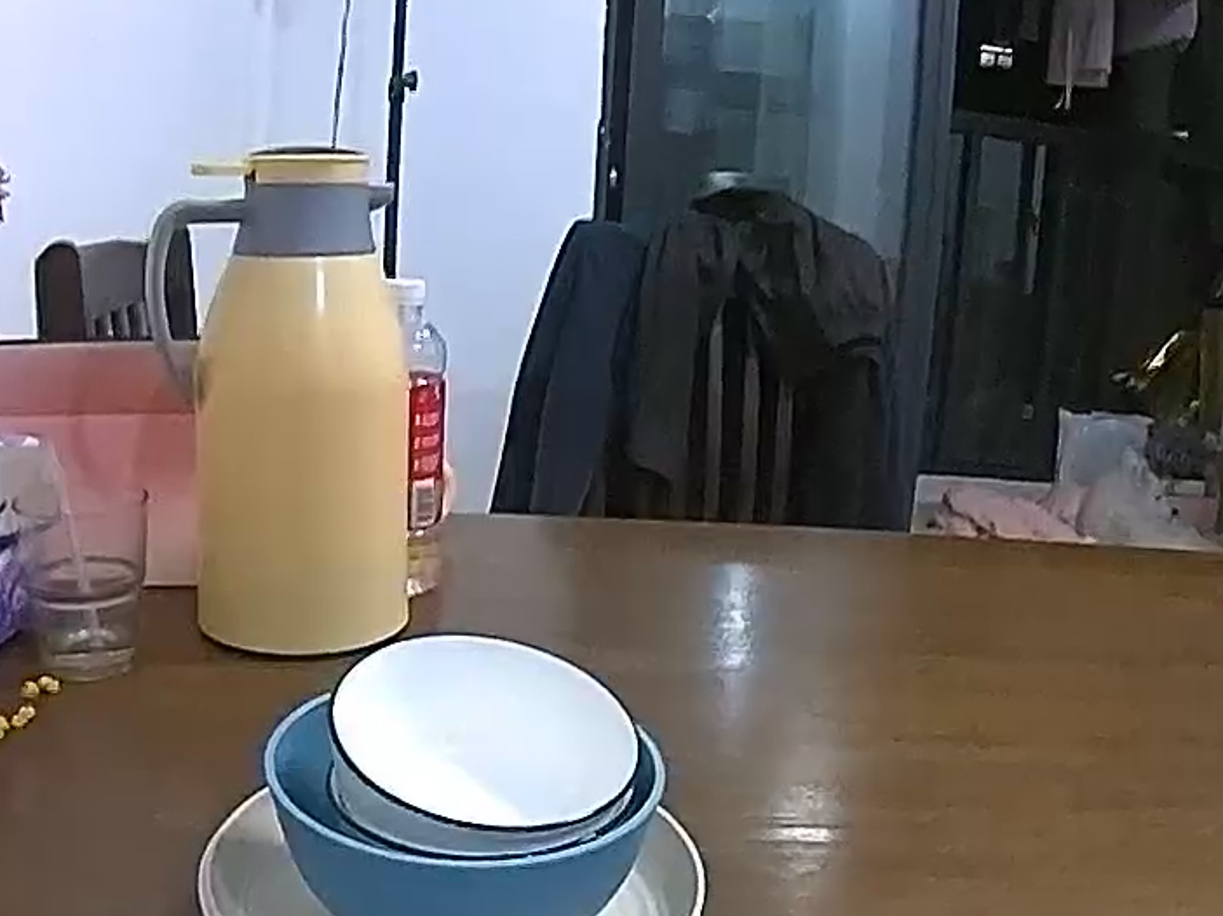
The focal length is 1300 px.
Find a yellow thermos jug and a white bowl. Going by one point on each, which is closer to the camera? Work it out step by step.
Yellow thermos jug: pixel (297, 436), depth ≈ 75.3 cm
White bowl: pixel (485, 742), depth ≈ 47.0 cm
Compare the depths: 47.0 < 75.3
Closer: white bowl
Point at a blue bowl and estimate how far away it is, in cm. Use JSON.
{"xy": [462, 883], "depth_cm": 42.7}
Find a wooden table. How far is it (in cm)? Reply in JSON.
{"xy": [957, 718], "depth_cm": 77.8}
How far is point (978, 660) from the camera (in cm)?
86.7
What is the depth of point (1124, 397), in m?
4.336
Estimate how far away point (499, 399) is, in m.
2.269
